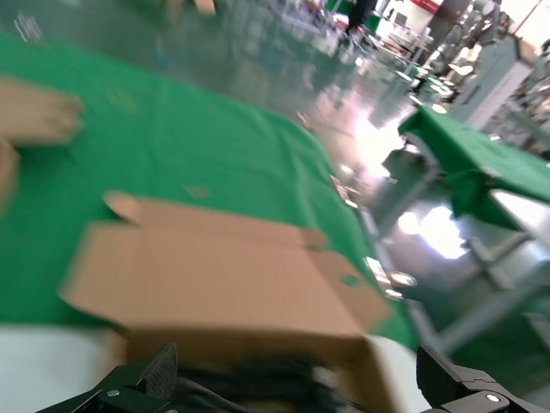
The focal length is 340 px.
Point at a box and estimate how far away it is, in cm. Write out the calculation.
Pixel: (234, 288)
Opposite edges: (75, 266), (370, 327)
Size in the image = √((370 − 75)² + (327 − 266)²) = 301 px
True size ≈ 30.0 cm
Depth = focal length × true size / size in the image = 340 × 30.0 / 301 = 33.9 cm
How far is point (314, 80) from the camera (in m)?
4.180
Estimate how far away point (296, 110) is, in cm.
320.2
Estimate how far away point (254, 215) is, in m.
0.520
